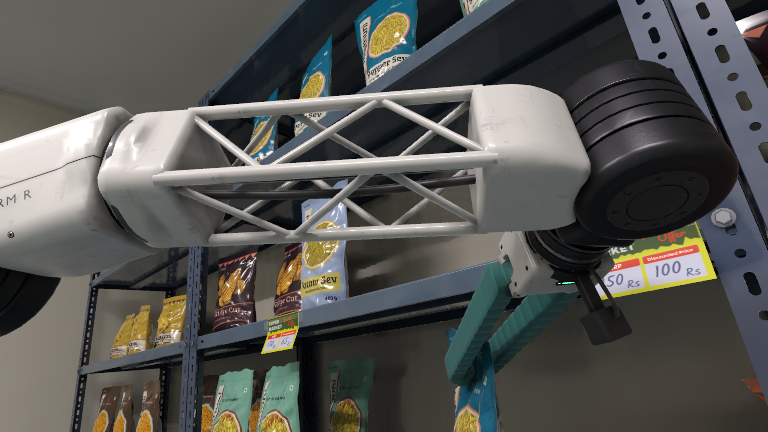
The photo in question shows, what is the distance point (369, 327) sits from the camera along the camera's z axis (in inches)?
48.77

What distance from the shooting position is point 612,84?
0.262 m

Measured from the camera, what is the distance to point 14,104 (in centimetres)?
219.1

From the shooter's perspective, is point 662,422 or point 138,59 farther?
point 138,59

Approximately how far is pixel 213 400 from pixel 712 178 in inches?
60.40

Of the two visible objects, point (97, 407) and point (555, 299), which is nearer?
point (555, 299)

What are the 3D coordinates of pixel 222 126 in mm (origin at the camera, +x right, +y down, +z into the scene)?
(-621, -344, 1591)

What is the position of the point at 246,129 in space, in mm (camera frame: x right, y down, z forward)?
(-531, -334, 1600)

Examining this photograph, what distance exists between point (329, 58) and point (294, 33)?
0.655 feet

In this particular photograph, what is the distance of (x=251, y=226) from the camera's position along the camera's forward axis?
146.3 cm

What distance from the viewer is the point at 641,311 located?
30.91 inches

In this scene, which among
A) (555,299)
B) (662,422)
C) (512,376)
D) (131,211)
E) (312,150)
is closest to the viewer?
(131,211)

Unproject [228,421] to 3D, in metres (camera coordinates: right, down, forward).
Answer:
(-0.379, 0.501, 1.010)

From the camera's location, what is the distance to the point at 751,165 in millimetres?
393

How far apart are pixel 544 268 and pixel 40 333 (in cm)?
248.9

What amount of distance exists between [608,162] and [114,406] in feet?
6.991

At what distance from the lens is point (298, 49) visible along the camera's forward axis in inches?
49.19

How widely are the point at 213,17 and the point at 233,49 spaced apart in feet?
0.679

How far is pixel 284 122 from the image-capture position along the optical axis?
1.608 m

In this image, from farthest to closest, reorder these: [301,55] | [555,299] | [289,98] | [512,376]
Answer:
[289,98]
[301,55]
[512,376]
[555,299]

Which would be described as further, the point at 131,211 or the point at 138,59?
the point at 138,59

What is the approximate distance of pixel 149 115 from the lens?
29.5 centimetres

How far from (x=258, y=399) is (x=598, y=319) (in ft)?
4.396
